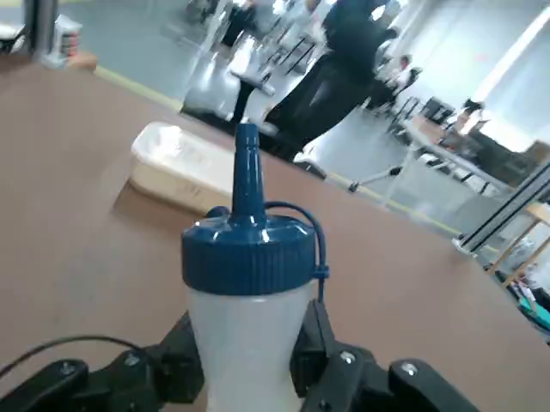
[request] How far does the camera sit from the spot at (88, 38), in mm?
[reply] Approximately 2904mm.
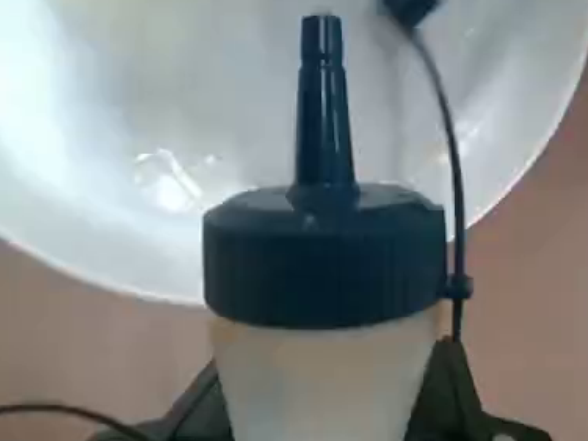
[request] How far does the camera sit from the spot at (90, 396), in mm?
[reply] Approximately 287mm.
